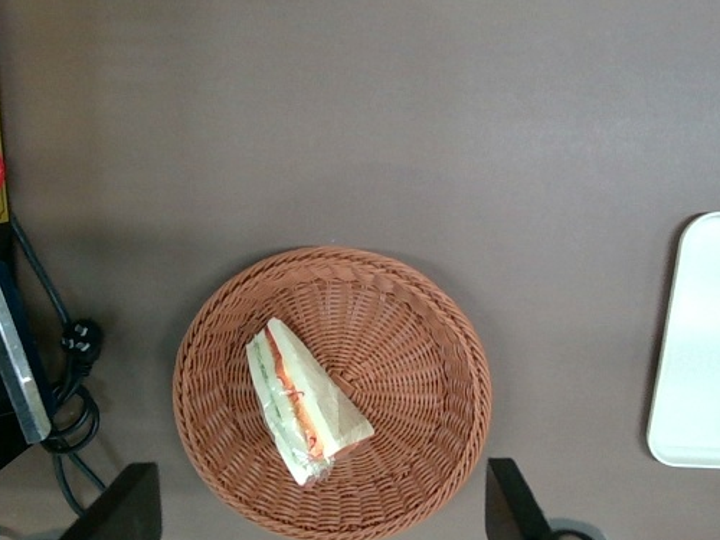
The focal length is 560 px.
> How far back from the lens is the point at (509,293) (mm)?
Maybe 542 mm.
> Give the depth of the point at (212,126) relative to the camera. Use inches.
20.8 in or so.
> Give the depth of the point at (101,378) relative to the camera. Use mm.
I'd say 581 mm.
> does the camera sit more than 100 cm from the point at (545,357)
No.
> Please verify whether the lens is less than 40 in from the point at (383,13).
Yes.
